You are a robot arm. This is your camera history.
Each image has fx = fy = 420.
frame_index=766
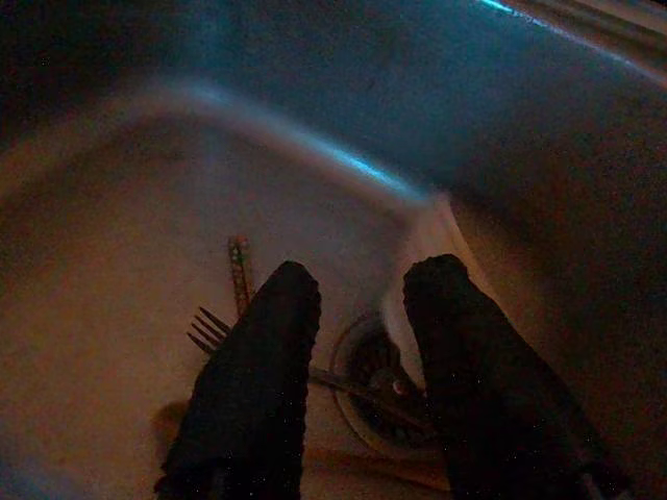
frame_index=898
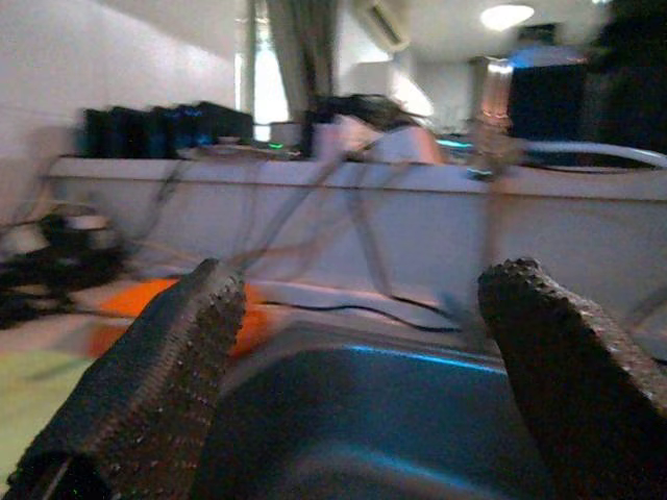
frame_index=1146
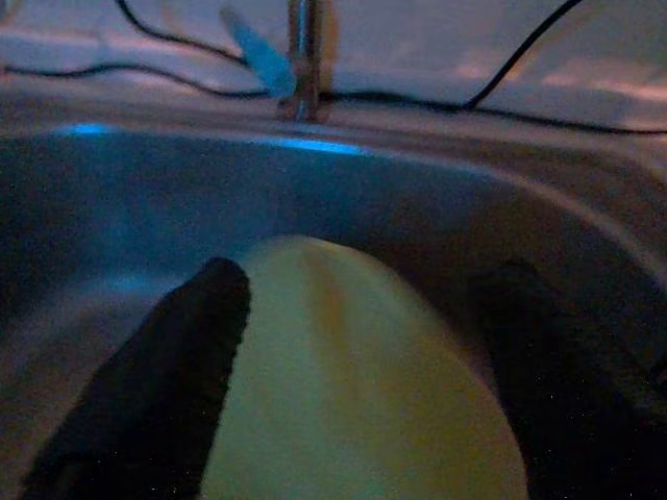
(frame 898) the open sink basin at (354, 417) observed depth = 21.5 in
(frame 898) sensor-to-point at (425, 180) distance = 21.7 in
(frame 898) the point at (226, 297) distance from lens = 3.4 in
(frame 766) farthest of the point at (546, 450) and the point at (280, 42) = the point at (280, 42)
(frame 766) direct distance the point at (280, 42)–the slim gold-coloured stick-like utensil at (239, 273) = 7.3 in
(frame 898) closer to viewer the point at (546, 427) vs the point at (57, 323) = the point at (546, 427)
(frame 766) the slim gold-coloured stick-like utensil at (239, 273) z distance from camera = 12.1 in
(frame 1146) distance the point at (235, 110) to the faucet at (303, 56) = 2.8 in
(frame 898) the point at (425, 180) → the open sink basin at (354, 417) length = 12.8 in
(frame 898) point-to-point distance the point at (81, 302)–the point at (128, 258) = 6.2 in
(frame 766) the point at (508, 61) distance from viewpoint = 10.4 in
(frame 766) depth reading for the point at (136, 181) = 13.1 in
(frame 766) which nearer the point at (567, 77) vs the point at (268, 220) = the point at (567, 77)
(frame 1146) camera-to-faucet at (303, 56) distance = 12.8 in
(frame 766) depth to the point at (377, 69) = 12.1 in
